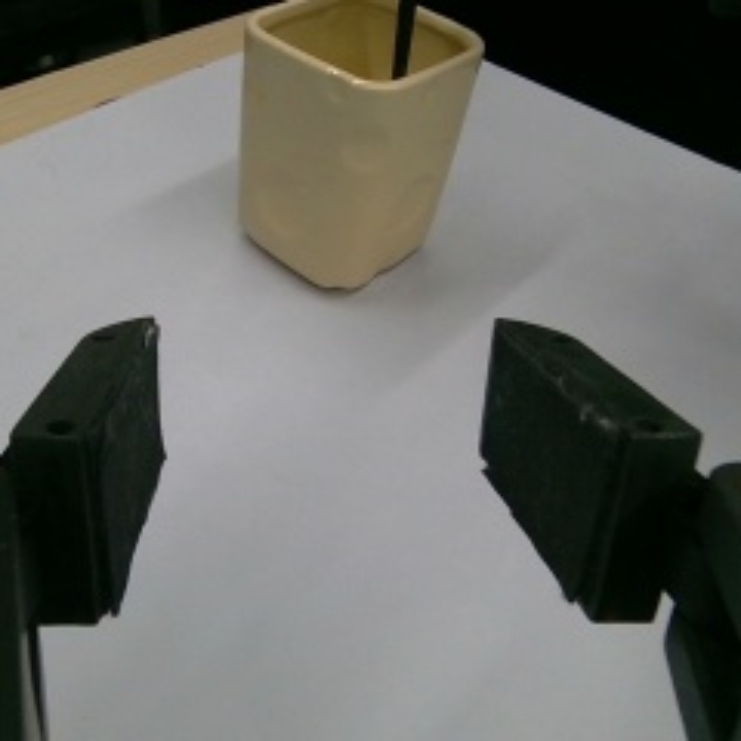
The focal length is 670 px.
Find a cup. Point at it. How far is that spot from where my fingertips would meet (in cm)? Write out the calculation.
Where the fingertips would meet: pixel (340, 382), depth ≈ 11.2 cm
Cup: pixel (347, 131), depth ≈ 26.4 cm
Forward = object depth − fingertip depth = 26.4 − 11.2 = 15.2 cm
Right of the fingertips ≈ 1.6 cm
Down from the fingertips ≈ -9.7 cm
Straight-line distance = √(forward² + right² + down²) = √(15.2² + 1.6² + (-9.7)²) = 18.1 cm
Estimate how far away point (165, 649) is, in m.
0.217
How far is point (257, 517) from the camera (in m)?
0.251
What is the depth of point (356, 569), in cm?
24.1
